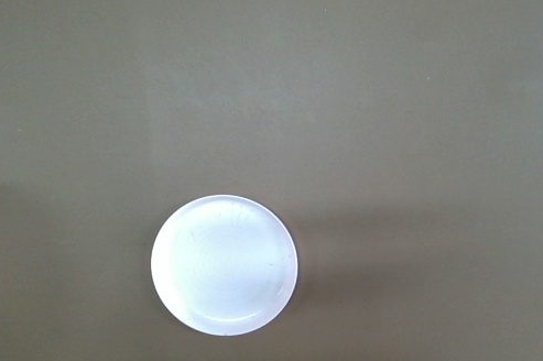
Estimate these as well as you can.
camera to the plate distance pls Answer: 55.3 cm
33 cm: is the plate wider than that? Reply YES or NO. Answer: NO
